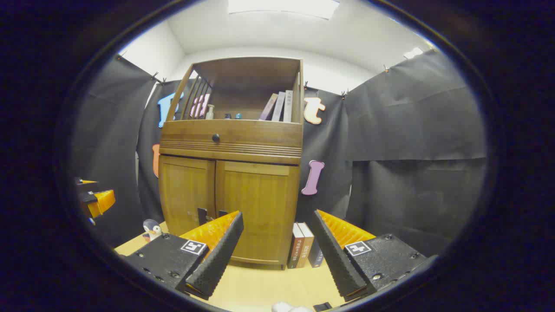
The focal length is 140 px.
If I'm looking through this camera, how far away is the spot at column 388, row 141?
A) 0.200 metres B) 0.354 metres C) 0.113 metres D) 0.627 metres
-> D
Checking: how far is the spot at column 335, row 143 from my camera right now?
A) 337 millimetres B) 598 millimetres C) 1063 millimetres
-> C
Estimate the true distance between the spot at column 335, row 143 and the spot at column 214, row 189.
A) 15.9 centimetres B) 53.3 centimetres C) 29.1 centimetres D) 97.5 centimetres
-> D
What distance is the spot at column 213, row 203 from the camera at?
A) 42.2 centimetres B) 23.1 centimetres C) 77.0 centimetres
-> A
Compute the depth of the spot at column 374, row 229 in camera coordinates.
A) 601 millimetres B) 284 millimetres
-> A
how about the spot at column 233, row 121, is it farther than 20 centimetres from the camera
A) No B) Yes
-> B
